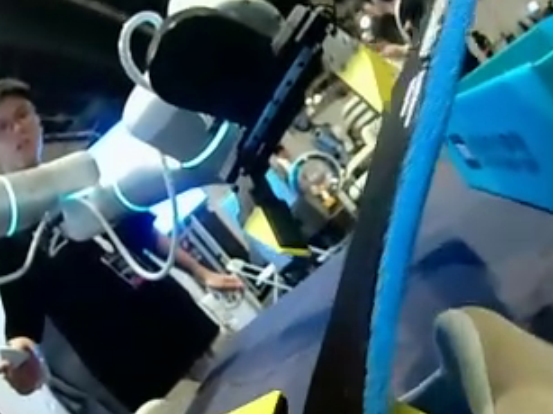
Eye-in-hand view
From where the camera sits, does the spot at <62, 105> lie nearer than the spot at <247, 364>? Return JSON.
Answer: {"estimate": false}
From the camera's point of view, is the spot at <337, 265> or the spot at <471, 170> farther away? Return JSON.
Answer: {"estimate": "spot at <337, 265>"}
Which is farther away in this picture, the spot at <236, 155> or the spot at <334, 195>? Return JSON.
Answer: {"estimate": "spot at <334, 195>"}
Where along the depth axis is the spot at <78, 173>, counting from the camera (centimetres)? Return JSON.
Answer: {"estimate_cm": 64.1}
How far would I have to move to get from the spot at <337, 265> to the spot at <236, 155> in a straight line (centimetres)? Return JSON.
Answer: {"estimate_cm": 50.5}
